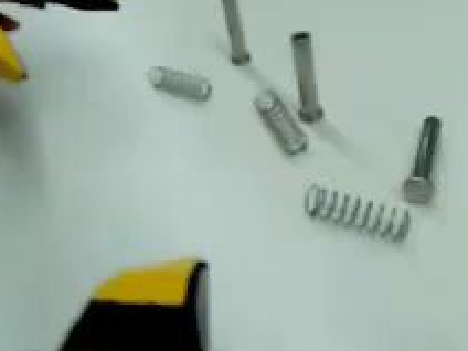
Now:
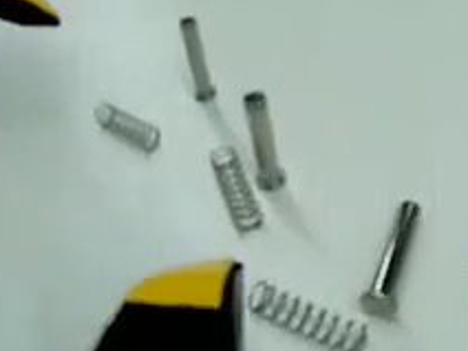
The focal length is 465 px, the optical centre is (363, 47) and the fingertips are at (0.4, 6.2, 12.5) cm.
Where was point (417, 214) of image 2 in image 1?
[439, 129]
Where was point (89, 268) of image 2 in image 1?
[155, 199]
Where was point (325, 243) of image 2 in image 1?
[364, 158]
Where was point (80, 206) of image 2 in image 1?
[141, 151]
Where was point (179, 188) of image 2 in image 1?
[230, 130]
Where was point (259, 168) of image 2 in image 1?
[301, 104]
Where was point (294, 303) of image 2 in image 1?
[344, 201]
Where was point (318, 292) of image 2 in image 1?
[364, 191]
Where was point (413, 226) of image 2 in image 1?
[437, 135]
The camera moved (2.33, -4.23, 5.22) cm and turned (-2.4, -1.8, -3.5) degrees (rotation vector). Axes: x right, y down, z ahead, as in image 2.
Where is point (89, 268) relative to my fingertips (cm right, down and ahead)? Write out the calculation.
Same point in image 1: (155, 199)
Lens distortion: too large to triangulate
Estimated depth: about 18.2 cm
Right of the camera: about -13.6 cm
Down from the camera: about 10.9 cm
From the fingertips = (right, down, depth) - fingertips = (-13.6, 10.9, 18.2) - (0.4, 6.2, 12.5) = (-14.0, 4.7, 5.7) cm
Between the fingers? no
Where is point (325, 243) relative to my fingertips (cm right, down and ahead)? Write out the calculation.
Same point in image 1: (364, 158)
Lens distortion: too large to triangulate
Estimated depth: about 20.6 cm
Right of the camera: about -1.8 cm
Down from the camera: about 9.3 cm
From the fingertips = (right, down, depth) - fingertips = (-1.8, 9.3, 20.6) - (0.4, 6.2, 12.5) = (-2.2, 3.1, 8.1) cm
Between the fingers? no
